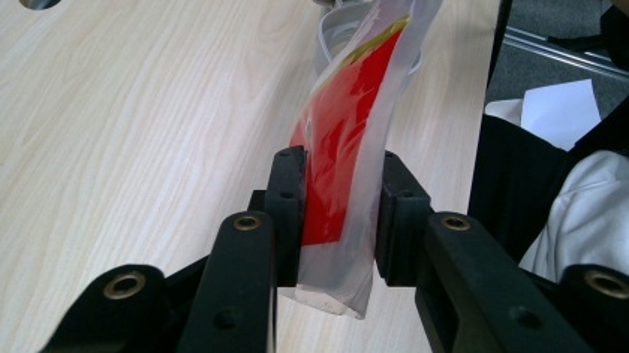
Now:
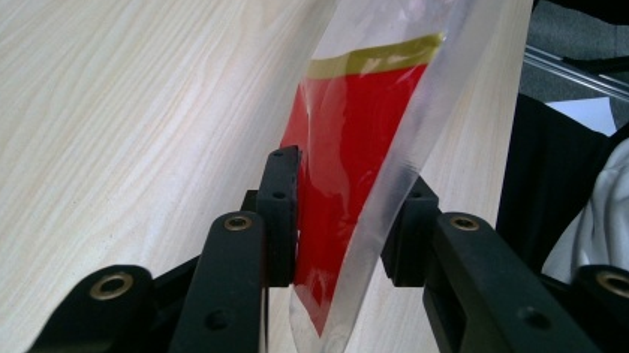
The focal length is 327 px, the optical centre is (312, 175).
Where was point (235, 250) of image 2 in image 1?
on the gripper
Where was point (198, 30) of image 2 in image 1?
[191, 112]
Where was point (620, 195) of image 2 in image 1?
[567, 226]
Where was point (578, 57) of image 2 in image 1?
[563, 35]
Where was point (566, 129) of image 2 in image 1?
[530, 153]
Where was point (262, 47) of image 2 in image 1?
[249, 122]
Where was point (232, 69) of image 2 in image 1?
[225, 148]
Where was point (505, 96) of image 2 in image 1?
[466, 146]
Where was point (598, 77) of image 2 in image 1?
[583, 54]
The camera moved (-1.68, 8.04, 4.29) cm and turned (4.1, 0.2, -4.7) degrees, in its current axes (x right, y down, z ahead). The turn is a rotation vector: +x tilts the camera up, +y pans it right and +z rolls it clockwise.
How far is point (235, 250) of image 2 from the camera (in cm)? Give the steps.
Same point in image 1: it moves with the camera, so can't triangulate
Depth by eye ≈ 6.8 cm
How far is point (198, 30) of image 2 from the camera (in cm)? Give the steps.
Same point in image 1: (191, 112)
Lens distortion: small
Without the rotation = (191, 112) rotated by (-4.1, -0.2, 4.7) degrees = (196, 126)
Disparity in y = 126 - 30 = 96 px
Pixels from centre = 126 - 175 = -49 px
Depth = (focal length × move down - pixels from centre × move ahead) / disparity = (327 × 8.04 - (-49) × 4.29) / 96 = (2629.08 - (-210.21)) / 96 = 2839.29 / 96 = 29.6 cm
